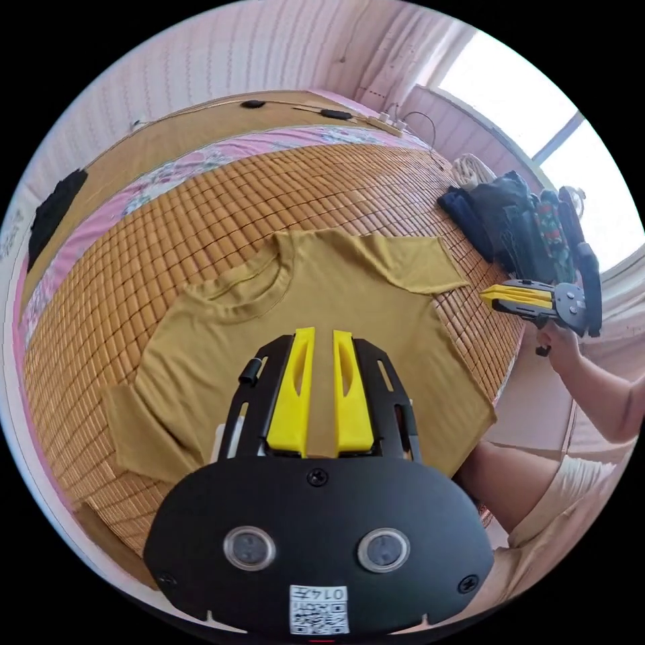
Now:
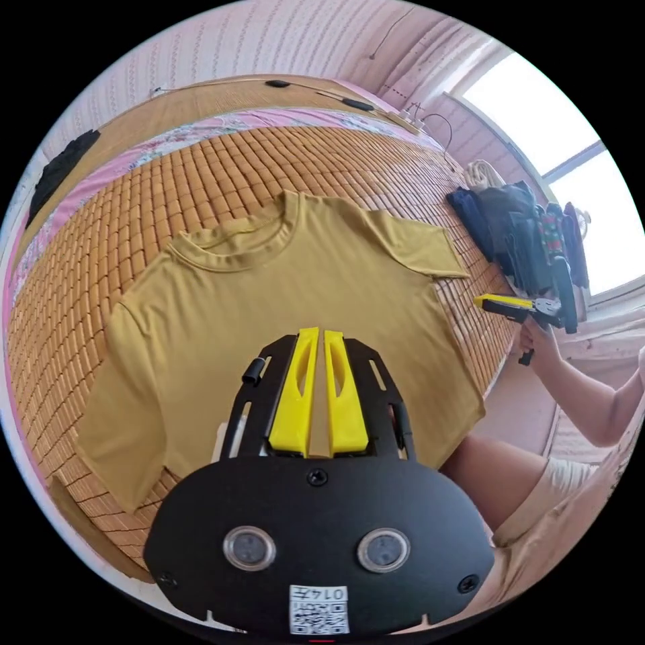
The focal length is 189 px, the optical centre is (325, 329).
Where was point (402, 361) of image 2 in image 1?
[406, 384]
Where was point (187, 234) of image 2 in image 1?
[190, 287]
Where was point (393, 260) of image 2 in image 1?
[391, 285]
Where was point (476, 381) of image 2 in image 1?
[483, 390]
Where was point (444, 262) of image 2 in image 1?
[442, 275]
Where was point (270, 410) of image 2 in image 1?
on the gripper
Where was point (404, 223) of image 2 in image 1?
[397, 242]
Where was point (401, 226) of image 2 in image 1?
[395, 246]
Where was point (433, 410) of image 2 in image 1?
[441, 425]
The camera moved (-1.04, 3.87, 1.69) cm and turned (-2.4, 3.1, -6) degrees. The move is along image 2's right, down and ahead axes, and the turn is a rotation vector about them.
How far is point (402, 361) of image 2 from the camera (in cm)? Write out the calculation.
Same point in image 1: (406, 384)
Lens distortion: too large to triangulate
Depth by eye ≈ 26.1 cm
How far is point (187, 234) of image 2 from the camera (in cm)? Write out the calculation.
Same point in image 1: (190, 287)
Lens distortion: too large to triangulate
Depth by eye ≈ 19.5 cm
